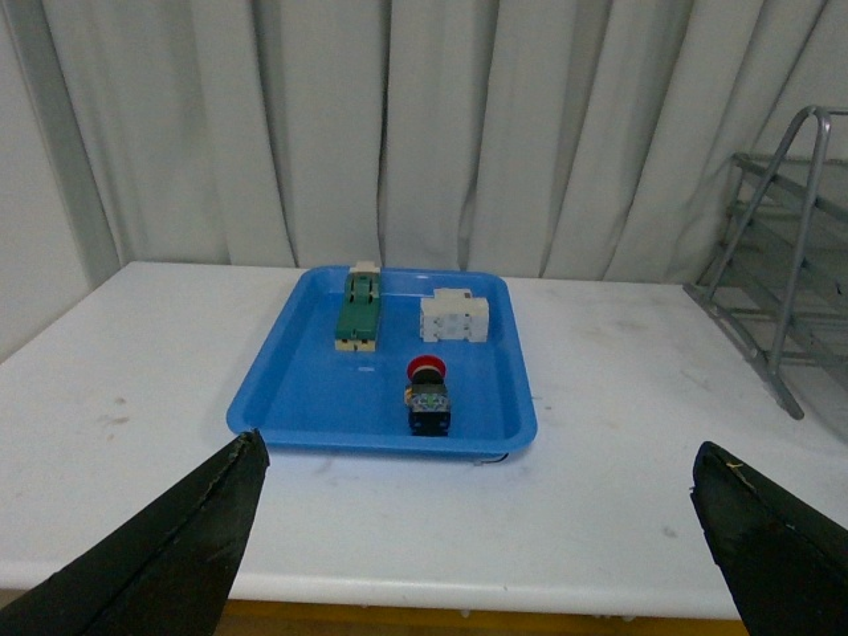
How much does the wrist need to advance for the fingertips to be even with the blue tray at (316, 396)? Looks like 33.5 cm.
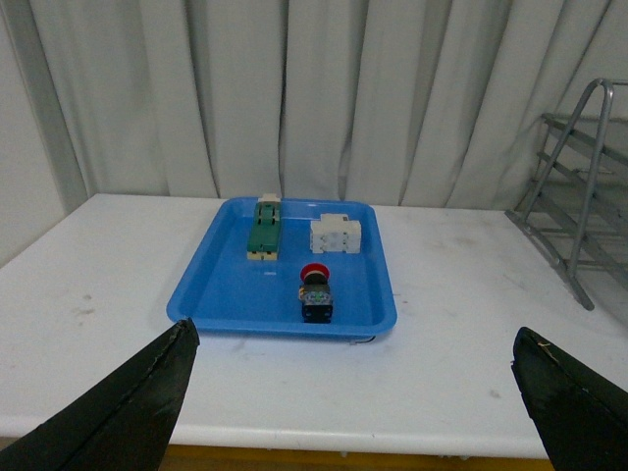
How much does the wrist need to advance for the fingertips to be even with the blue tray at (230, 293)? Looks like 33.5 cm.
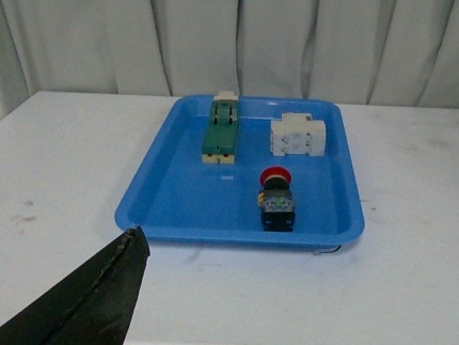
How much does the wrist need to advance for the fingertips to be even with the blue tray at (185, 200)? Looks like 33.5 cm.
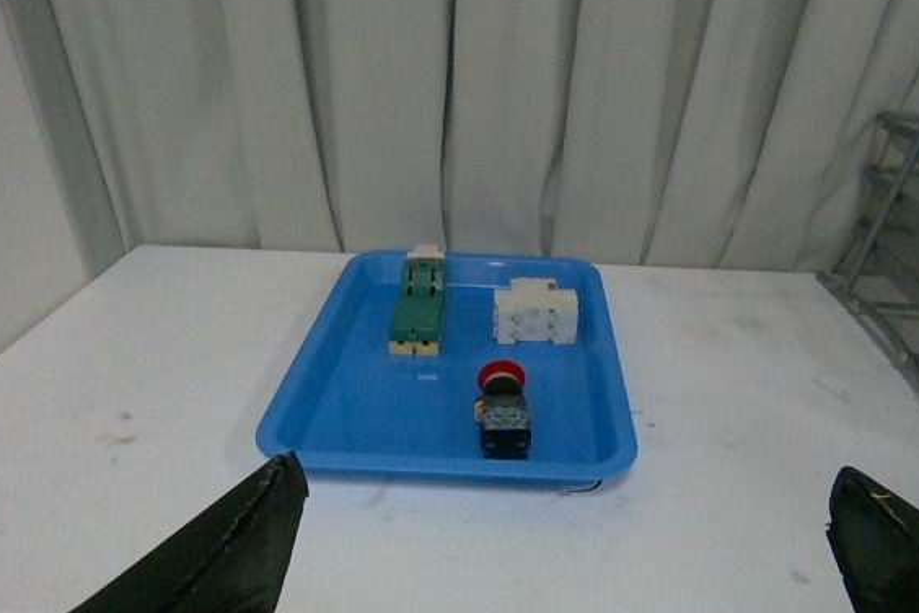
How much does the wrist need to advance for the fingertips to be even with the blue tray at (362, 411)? Looks like 33.5 cm.
